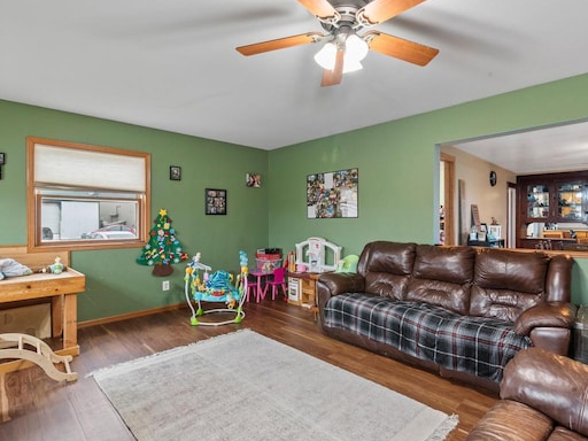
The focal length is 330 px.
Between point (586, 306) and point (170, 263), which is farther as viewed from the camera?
point (170, 263)

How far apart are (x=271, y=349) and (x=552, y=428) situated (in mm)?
2334

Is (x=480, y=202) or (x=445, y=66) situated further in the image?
(x=480, y=202)

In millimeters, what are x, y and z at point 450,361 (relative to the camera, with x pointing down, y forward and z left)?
(1099, 2485, -1231)

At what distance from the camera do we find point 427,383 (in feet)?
8.23

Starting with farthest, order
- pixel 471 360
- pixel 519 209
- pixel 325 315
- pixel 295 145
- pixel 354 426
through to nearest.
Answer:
pixel 519 209 → pixel 295 145 → pixel 325 315 → pixel 471 360 → pixel 354 426

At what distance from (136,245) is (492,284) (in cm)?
412

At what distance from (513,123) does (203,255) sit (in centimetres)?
425

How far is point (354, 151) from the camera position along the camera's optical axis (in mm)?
4469

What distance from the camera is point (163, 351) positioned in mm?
3223

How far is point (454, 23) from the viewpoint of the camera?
194 centimetres

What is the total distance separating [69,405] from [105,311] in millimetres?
1943

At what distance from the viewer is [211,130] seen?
4.62 m

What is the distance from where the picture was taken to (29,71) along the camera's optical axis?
9.46ft

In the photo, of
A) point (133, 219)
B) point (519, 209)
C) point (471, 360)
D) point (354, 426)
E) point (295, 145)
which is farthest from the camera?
point (519, 209)

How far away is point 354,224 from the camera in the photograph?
14.8ft

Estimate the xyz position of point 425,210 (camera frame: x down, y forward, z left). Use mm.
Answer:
(-113, 3657, -1523)

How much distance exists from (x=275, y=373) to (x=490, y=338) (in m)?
1.69

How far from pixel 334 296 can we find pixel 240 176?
9.39 ft

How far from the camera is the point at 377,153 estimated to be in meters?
4.17

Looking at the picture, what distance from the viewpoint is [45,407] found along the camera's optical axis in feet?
7.85

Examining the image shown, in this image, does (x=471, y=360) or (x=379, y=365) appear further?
(x=379, y=365)

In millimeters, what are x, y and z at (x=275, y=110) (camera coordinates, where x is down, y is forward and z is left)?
(-1242, 3717, 201)
